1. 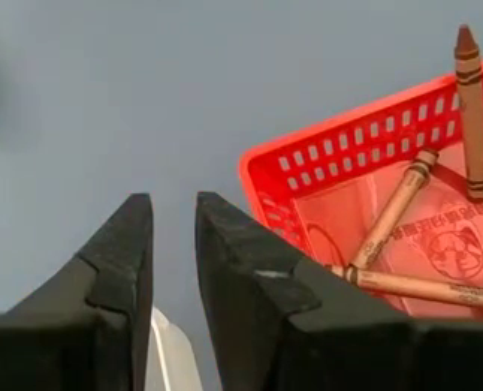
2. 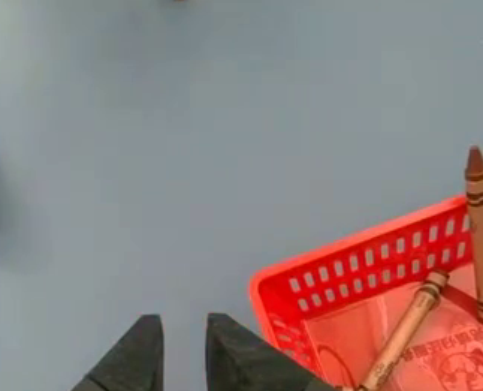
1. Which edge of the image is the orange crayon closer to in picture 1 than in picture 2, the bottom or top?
top
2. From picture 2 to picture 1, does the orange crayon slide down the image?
no
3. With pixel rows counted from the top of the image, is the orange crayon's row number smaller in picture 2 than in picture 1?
no
